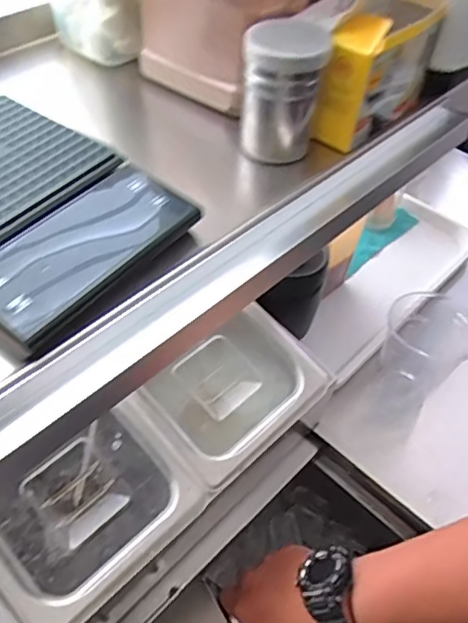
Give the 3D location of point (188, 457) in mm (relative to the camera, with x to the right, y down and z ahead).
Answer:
(-42, 131, 509)

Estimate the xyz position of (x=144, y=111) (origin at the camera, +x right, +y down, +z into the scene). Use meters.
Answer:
(-0.076, -0.169, 0.474)

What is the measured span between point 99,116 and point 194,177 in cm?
10.7

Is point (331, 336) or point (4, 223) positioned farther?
point (331, 336)

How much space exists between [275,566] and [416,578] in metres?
0.142

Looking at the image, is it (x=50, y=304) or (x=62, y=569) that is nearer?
(x=50, y=304)

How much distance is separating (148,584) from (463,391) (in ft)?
1.423

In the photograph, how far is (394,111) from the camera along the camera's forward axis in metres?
0.418

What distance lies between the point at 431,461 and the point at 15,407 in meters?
0.526

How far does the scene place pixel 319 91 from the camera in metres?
0.378

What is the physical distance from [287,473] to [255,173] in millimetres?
378

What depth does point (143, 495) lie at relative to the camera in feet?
1.595

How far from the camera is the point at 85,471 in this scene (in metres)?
0.494

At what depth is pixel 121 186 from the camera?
323 millimetres

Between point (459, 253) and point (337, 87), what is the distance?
551 mm

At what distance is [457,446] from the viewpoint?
2.237 ft

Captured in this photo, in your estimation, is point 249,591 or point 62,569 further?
point 249,591

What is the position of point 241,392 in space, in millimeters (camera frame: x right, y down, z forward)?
(6, 82, 574)

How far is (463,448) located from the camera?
680 mm

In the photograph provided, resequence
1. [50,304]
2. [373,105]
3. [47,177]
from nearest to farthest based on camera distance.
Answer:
[50,304]
[47,177]
[373,105]

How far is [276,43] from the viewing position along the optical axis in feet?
1.112

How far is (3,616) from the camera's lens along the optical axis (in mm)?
409

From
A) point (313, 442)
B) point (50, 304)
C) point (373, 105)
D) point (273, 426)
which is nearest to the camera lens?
point (50, 304)
